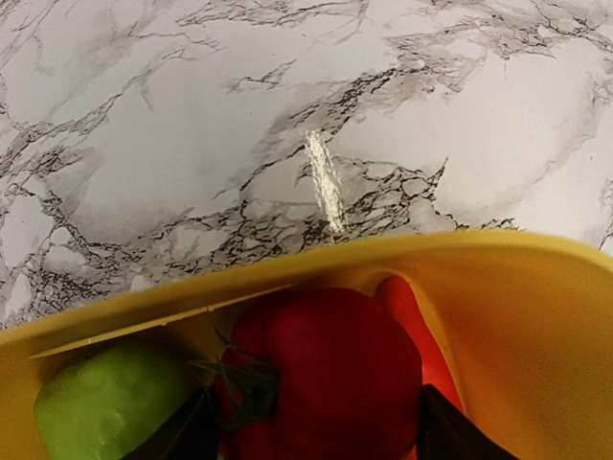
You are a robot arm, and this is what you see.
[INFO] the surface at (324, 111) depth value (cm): 15
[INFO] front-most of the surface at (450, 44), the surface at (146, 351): surface at (146, 351)
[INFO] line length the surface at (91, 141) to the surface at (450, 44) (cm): 20
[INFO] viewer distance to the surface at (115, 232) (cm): 15
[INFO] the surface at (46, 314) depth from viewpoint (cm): 15
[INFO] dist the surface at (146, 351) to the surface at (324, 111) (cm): 13
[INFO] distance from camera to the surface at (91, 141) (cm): 14
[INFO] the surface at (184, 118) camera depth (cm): 14
